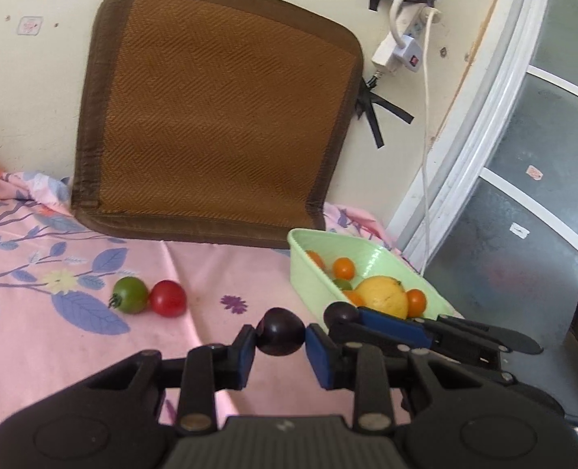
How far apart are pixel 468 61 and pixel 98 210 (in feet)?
2.51

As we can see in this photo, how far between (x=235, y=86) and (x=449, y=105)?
0.49 m

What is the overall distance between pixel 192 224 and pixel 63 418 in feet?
1.06

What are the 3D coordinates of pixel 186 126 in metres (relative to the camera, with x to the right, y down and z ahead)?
(-0.129, -0.139, 0.351)

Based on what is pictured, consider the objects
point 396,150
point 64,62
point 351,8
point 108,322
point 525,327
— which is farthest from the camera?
point 396,150

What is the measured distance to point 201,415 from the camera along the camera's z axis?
2.28 inches

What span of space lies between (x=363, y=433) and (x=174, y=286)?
19.7 centimetres

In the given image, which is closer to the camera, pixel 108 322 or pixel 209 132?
pixel 108 322

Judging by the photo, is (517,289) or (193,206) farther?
(517,289)

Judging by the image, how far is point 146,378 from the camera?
75mm

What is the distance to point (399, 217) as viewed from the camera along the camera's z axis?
67.5cm

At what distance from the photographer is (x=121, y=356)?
169mm

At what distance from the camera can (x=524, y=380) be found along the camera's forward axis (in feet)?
0.39

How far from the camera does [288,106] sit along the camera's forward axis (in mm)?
400

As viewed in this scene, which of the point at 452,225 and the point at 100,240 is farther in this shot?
the point at 452,225

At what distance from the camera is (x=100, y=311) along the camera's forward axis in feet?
0.63

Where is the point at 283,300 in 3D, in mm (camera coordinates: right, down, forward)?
(-5, 68, 306)

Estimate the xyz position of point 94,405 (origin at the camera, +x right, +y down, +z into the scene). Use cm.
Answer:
(-4.8, 4.1, 5.4)

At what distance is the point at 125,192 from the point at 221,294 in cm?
20.2

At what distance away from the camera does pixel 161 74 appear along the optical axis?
304 millimetres

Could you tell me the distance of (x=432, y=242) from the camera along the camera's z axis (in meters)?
0.60

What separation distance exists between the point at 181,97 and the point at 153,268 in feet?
0.70

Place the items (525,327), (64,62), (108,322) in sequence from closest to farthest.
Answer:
(108,322), (64,62), (525,327)
